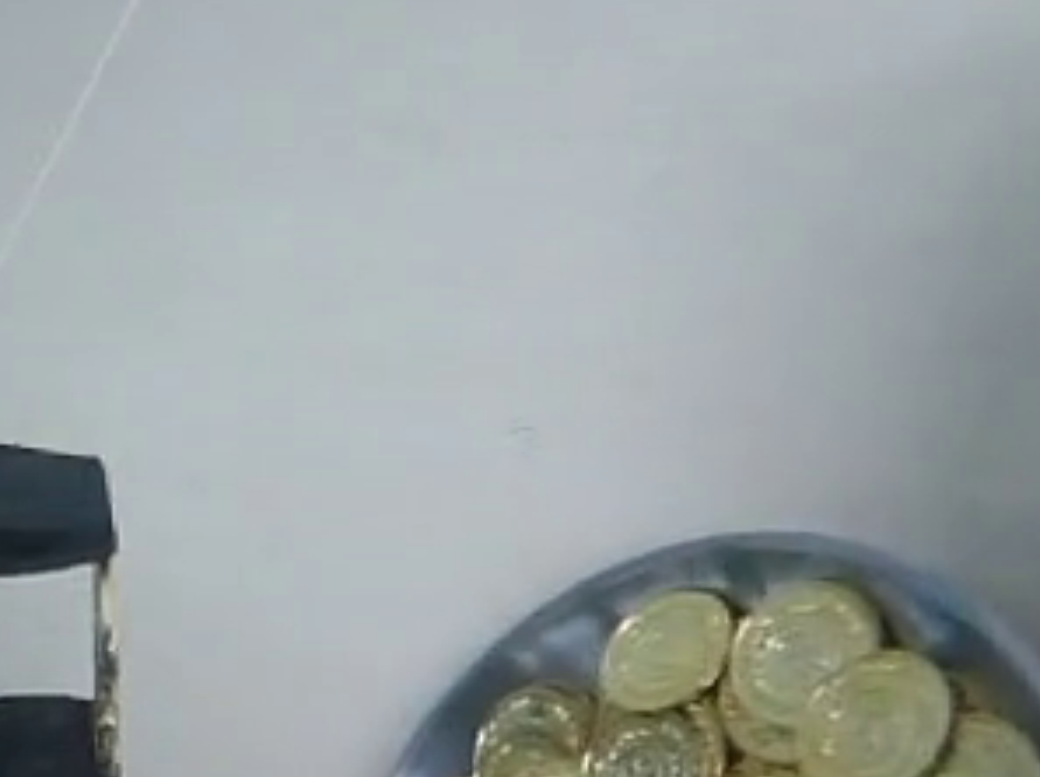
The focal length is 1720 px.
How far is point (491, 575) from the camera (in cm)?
49.6
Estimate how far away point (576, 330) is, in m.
0.519
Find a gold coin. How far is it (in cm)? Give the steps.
Pixel: (873, 722)
Endpoints: (811, 776), (942, 677)
Size in pixels = √((942 - 811)² + (776 - 677)²) = 164 px
True size ≈ 3.4 cm
Distance = focal length × true size / size in pixels = 1720 × 3.4 / 164 = 35.7 cm
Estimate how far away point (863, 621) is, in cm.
37.5
